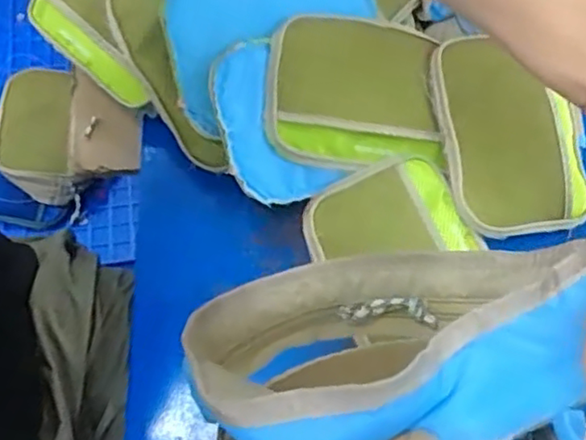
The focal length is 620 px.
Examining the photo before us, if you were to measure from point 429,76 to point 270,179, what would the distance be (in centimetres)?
17.5

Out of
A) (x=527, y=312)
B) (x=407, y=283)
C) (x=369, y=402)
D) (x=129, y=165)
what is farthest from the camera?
(x=129, y=165)

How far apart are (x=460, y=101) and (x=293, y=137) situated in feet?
0.522

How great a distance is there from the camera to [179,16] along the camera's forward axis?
0.539m

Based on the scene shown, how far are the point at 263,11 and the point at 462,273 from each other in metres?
0.317

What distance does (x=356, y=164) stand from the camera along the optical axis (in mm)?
560

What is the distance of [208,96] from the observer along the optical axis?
53.9 cm

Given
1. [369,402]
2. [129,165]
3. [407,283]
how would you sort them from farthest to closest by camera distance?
[129,165], [407,283], [369,402]

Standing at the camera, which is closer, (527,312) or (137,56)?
(527,312)

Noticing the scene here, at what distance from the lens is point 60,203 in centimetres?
91.1

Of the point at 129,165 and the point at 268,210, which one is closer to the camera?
the point at 268,210

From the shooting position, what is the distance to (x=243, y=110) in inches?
21.30

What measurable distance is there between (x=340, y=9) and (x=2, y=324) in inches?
15.45

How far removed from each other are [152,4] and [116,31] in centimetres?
4.1

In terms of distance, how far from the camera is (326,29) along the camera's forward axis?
56.6cm

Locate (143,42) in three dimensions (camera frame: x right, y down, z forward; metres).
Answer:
(-0.127, -0.152, 0.558)

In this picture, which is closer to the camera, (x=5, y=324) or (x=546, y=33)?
(x=546, y=33)

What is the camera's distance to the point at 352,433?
8.60 inches

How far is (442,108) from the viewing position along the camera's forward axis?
1.836 ft

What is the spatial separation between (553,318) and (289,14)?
403 mm

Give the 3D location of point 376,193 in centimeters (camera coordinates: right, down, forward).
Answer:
(7.5, -2.4, 55.8)

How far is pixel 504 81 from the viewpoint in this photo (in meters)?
0.561

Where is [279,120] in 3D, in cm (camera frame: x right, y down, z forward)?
(-1.1, -8.5, 54.4)
